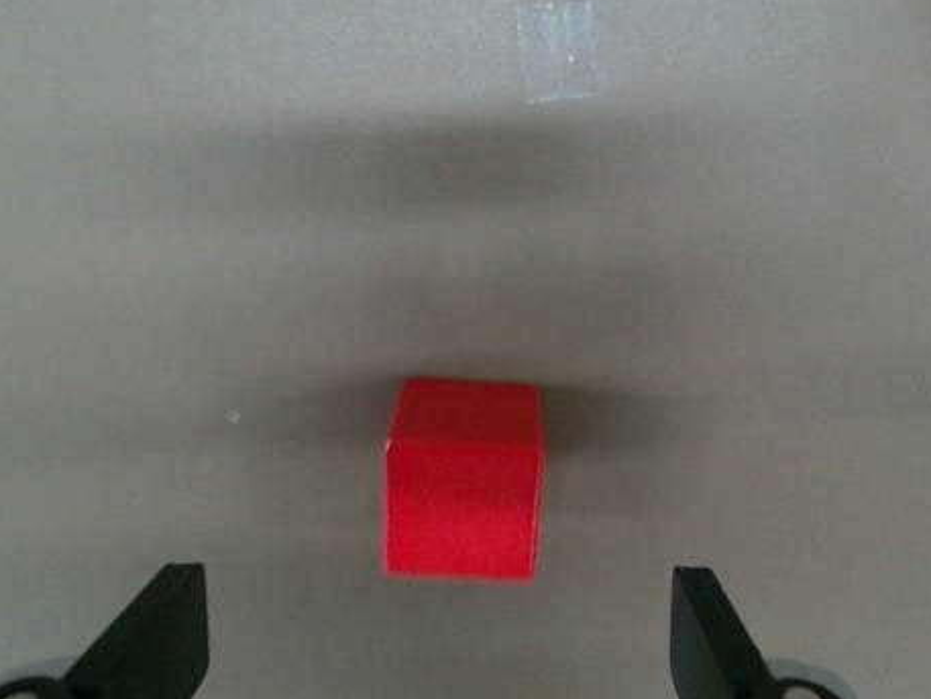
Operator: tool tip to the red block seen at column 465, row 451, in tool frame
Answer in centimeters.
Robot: 0 centimetres to the right, 1 centimetre up, 7 centimetres forward
